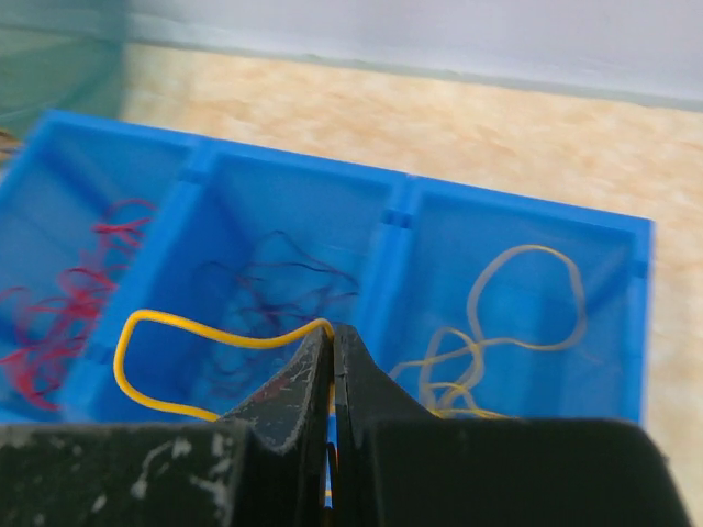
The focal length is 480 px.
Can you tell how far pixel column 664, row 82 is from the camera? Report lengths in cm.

It's 47.6 cm away.

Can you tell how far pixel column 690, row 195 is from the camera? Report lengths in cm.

Depth: 41.9 cm.

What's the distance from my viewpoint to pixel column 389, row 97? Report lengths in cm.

Somewhere near 50.6 cm.

